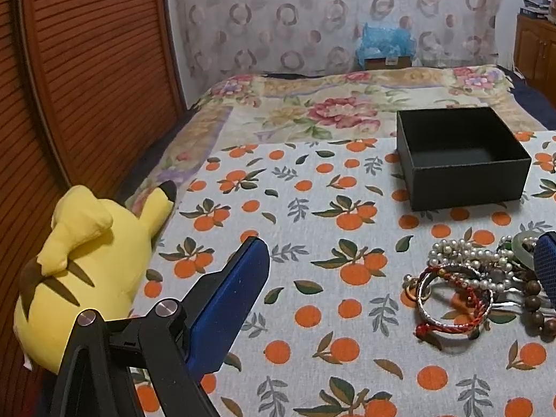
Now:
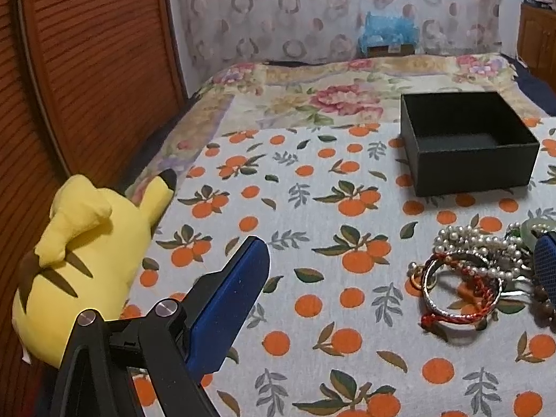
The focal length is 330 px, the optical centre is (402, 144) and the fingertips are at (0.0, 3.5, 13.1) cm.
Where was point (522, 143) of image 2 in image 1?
[514, 158]
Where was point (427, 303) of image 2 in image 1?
[421, 314]
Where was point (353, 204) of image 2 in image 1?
[350, 218]
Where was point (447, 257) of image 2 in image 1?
[440, 270]
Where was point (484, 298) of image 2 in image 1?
[476, 309]
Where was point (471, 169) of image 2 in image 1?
[465, 184]
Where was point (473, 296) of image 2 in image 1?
[466, 307]
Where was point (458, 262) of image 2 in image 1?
[451, 275]
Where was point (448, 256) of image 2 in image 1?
[442, 269]
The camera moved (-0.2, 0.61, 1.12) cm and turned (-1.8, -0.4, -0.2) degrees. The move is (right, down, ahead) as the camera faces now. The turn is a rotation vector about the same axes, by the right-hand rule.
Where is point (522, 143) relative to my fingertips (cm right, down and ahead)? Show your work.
Match in image 1: (514, 158)
Lens distortion: small
Without the rotation = (514, 158) rotated by (1.8, 0.4, 0.2) degrees = (516, 148)
Shift in x = 516 - 522 = -6 px, too small to triangulate
Depth ~ 35.1 cm
Right of the camera ~ 13.3 cm
Down from the camera ~ -0.2 cm
From the fingertips = (right, down, depth) - fingertips = (13.3, -0.2, 35.1) - (0.0, 3.5, 13.1) = (13.3, -3.7, 22.0) cm
Is that point where the fingertips would close? no
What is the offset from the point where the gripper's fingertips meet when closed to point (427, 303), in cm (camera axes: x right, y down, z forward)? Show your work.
Match in image 1: (421, 314)
Lens distortion: too large to triangulate
Depth ~ 22.3 cm
Right of the camera ~ 1.8 cm
Down from the camera ~ 11.7 cm
From the fingertips = (right, down, depth) - fingertips = (1.8, 11.7, 22.3) - (0.0, 3.5, 13.1) = (1.8, 8.2, 9.2) cm
Is that point where the fingertips would close? no
